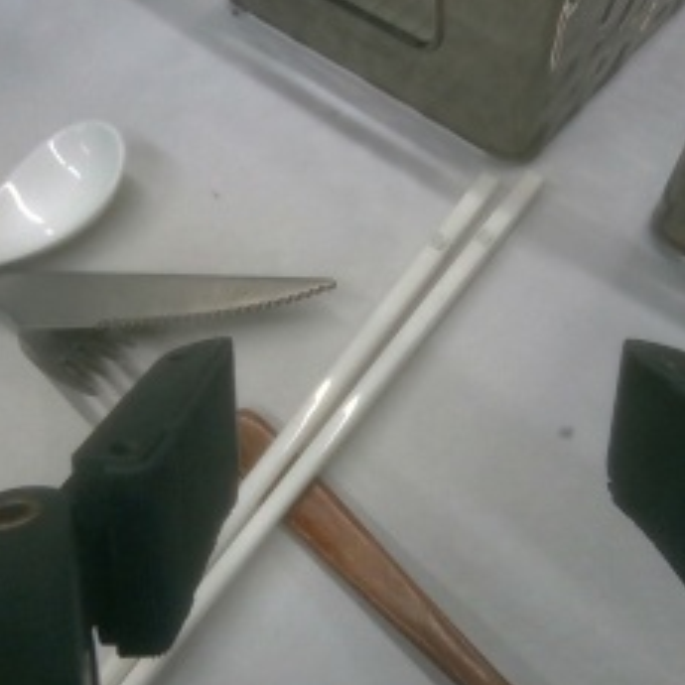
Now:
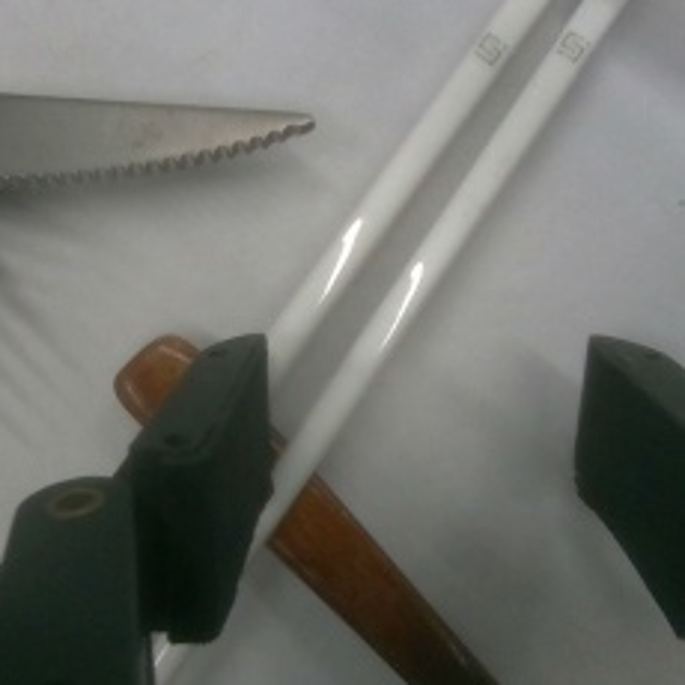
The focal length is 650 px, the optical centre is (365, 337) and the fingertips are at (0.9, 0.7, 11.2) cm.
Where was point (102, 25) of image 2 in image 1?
[215, 238]
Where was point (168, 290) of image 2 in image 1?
[244, 385]
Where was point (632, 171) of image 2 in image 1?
[531, 307]
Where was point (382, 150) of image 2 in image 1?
[376, 300]
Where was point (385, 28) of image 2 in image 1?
[378, 233]
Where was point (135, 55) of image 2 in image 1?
[233, 253]
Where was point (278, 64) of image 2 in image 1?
[316, 255]
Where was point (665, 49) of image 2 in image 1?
[548, 238]
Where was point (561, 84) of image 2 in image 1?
[482, 259]
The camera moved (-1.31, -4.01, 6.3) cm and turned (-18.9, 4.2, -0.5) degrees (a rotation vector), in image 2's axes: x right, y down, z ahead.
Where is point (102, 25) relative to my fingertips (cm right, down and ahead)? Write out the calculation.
Same point in image 1: (215, 238)
Lens distortion: small
Corrected for the turn = (215, 238) rotated by (18.9, -4.2, 0.5) degrees = (145, -9)
Parallax in x = 145 - 102 = 43 px
Pixels from centre = 145 - 365 = -220 px
Depth = (focal length * move right - pixels from centre * move ahead) / parallax = (650 * (-1.31) - (-220) * 6.3) / 43 = (-851.5 - (-1386)) / 43 = 534.5 / 43 = 12.4 cm
Right of the camera = (x - centre x) * depth / focal length = (102 - 365) * 12.4 / 650 = -5.0 cm
Down from the camera = (y - centre y) * depth / focal length = (25 - 337) * 12.4 / 650 = -6.0 cm
From the fingertips = (right, down, depth) - fingertips = (-5.0, -6.0, 12.4) - (0.9, 0.7, 11.2) = (-5.9, -6.7, 1.2) cm
Is that point where the fingertips would close? no
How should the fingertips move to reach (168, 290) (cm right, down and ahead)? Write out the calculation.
Same point in image 1: (244, 385)
Lens distortion: small
Corrected for the turn = (244, 385) rotated by (18.9, -4.2, 0.5) degrees = (189, 164)
Parallax in y = 164 - 290 = -126 px
Pixels from centre = 164 - 337 = -173 px
Depth = (focal length * move down - pixels from centre * move ahead) / parallax = (650 * (-4.01) - (-173) * 6.3) / (-126) = (-2606.5 - (-1089.9)) / (-126) = -1516.6 / (-126) = 12.0 cm
Right of the camera = (x - centre x) * depth / focal length = (168 - 365) * 12.0 / 650 = -3.6 cm
Down from the camera = (y - centre y) * depth / focal length = (290 - 337) * 12.0 / 650 = -0.9 cm
From the fingertips = (right, down, depth) - fingertips = (-3.6, -0.9, 12.0) - (0.9, 0.7, 11.2) = (-4.5, -1.6, 0.8) cm
Is that point where the fingertips would close? maybe
